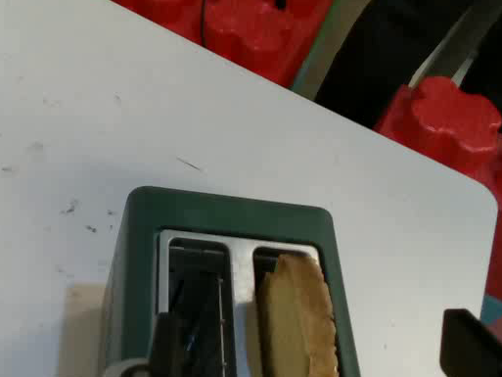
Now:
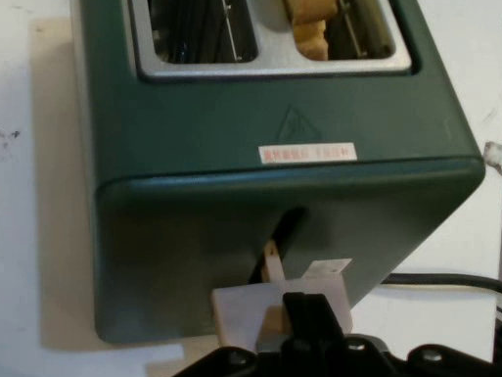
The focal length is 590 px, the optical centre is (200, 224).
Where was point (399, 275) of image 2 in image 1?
out of view
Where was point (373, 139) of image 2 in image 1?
out of view
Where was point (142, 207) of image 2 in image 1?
out of view
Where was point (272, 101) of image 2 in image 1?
out of view
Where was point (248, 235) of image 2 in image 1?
out of view
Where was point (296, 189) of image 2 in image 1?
out of view
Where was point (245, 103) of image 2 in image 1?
out of view
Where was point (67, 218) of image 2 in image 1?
out of view
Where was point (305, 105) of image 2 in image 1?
out of view
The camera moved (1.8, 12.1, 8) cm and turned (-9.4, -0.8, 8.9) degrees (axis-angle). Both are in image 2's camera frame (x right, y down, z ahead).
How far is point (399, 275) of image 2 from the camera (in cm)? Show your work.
Match in image 1: out of view, so can't triangulate
Estimated depth ≈ 34.4 cm
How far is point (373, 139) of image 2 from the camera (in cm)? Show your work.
Match in image 1: out of view, so can't triangulate
Estimated depth ≈ 18.5 cm
